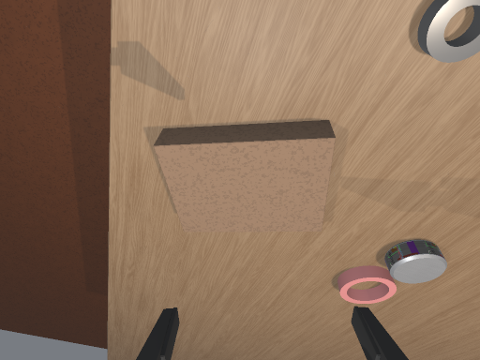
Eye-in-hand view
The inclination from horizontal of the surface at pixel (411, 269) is 0°.
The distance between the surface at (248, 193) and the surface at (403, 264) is 292mm.
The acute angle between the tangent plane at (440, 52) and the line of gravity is 90°.
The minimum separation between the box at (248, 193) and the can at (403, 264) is 158mm.
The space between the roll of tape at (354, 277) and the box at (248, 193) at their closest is 177mm.
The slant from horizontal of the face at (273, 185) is 0°.
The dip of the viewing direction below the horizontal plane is 49°.
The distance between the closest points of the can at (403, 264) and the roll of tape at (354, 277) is 15mm.
